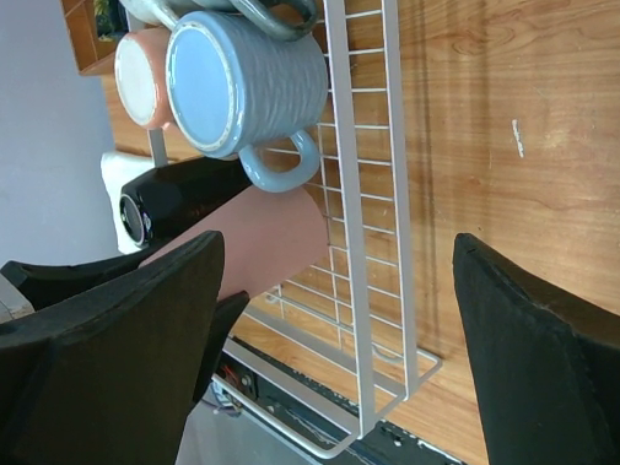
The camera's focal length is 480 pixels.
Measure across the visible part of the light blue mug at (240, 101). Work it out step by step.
Real size ≈ 11.7 cm
Endpoints: (168, 93), (321, 111)
Size in the image = √((321 - 168)² + (111 - 93)²) = 154 px
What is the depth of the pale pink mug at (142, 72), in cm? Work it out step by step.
Real size ≈ 7.9 cm
Endpoints: (141, 30), (145, 128)
Size in the image = √((145 - 141)² + (128 - 30)²) = 98 px
Depth = focal length × real size / size in the image = 480 × 7.9 / 98 = 38.7 cm
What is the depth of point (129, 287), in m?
0.097
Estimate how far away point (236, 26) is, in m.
0.313
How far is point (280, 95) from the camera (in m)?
0.327
